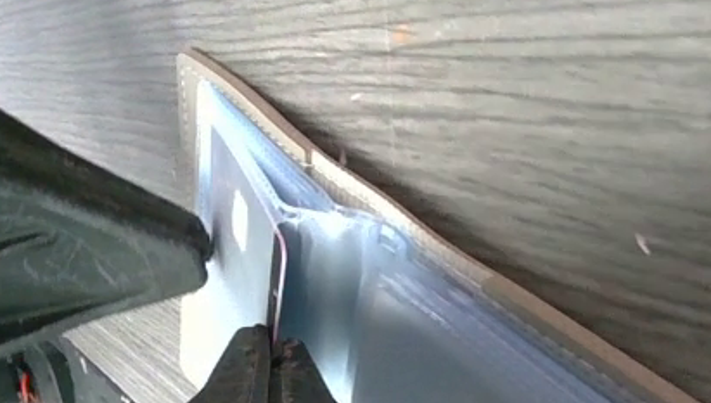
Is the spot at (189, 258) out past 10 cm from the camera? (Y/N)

Y

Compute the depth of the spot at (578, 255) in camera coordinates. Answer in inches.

Around 4.1 in

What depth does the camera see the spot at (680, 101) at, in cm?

Around 8.8 cm

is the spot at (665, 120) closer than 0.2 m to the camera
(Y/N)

Y

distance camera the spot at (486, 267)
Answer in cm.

Around 11.9 cm

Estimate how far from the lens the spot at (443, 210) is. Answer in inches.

Around 4.9 in

